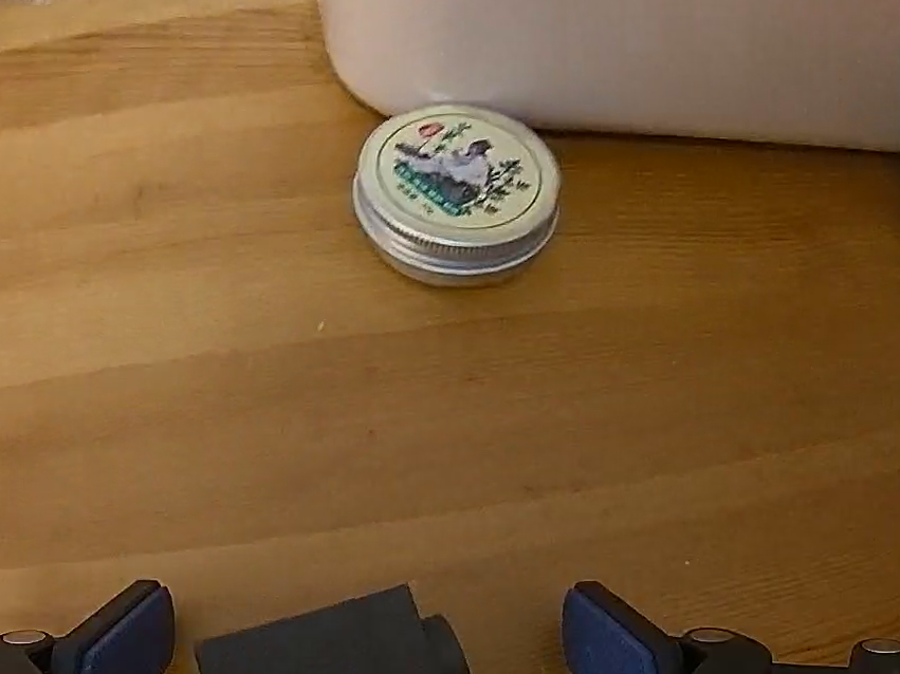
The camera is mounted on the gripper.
What width must the gripper clear to close on the round tin?
A. 5.2cm
B. 11.3cm
A.
In this picture, how far from the camera is the round tin?
A. 19.2cm
B. 12.9cm
A.
